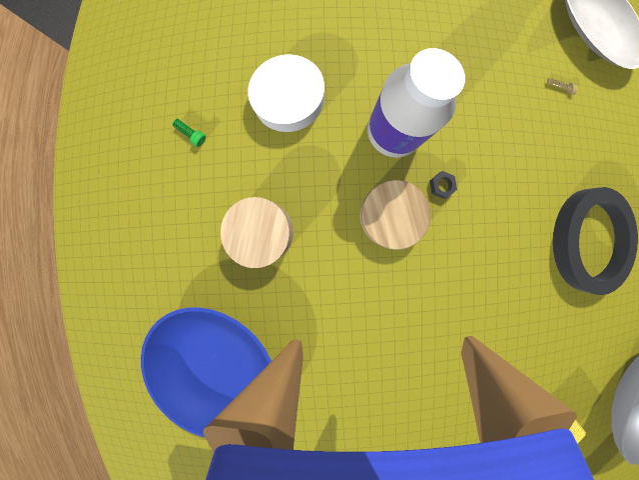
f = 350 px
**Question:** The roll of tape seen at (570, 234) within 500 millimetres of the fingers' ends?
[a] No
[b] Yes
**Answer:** [b]

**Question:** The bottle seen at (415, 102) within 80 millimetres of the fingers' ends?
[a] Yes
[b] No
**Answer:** [b]

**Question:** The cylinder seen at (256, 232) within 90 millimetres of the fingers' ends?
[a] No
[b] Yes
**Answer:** [a]

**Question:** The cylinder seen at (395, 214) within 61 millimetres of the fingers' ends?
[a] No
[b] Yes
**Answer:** [a]

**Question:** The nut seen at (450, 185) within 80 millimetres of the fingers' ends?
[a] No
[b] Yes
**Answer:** [a]

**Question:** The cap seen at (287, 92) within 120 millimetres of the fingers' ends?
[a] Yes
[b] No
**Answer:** [b]

